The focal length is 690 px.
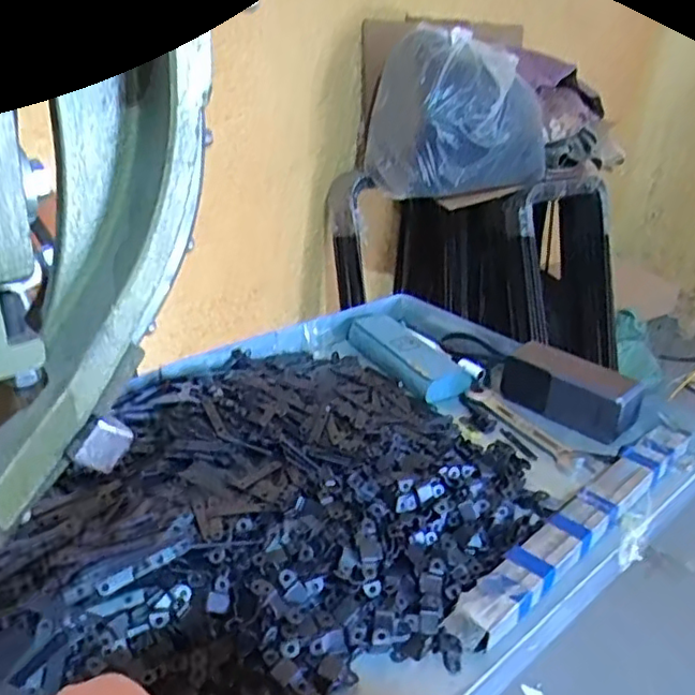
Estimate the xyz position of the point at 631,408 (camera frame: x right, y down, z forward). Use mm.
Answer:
(266, 57, 647)

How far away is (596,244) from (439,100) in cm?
60.4

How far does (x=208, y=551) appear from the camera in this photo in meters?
0.46

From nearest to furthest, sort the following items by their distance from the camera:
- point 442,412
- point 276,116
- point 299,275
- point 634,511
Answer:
1. point 634,511
2. point 442,412
3. point 276,116
4. point 299,275

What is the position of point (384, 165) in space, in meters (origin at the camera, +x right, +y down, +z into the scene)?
(0.079, -0.389, 1.474)

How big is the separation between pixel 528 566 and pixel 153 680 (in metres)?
0.26

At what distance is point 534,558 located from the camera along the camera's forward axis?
0.49 metres

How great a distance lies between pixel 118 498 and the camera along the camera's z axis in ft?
1.68

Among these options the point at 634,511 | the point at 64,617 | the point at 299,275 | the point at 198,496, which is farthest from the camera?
the point at 299,275

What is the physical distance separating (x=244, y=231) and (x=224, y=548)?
3.971 ft

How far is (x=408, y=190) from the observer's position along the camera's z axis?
147.2 cm

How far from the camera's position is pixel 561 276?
1897 mm

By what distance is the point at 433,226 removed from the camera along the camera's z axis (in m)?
1.70

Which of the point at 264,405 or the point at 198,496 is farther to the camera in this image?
the point at 264,405

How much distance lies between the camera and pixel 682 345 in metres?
2.64

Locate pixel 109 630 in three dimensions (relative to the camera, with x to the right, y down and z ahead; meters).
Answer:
(-0.145, 0.172, 0.420)

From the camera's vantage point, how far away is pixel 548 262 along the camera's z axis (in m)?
1.92

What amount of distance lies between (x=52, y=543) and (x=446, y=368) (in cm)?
42.4

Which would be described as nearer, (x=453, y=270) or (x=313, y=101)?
(x=313, y=101)

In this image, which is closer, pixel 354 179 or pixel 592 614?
pixel 354 179

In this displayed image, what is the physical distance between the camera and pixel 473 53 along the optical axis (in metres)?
1.40

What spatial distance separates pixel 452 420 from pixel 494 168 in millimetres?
918

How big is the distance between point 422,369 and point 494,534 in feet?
0.75
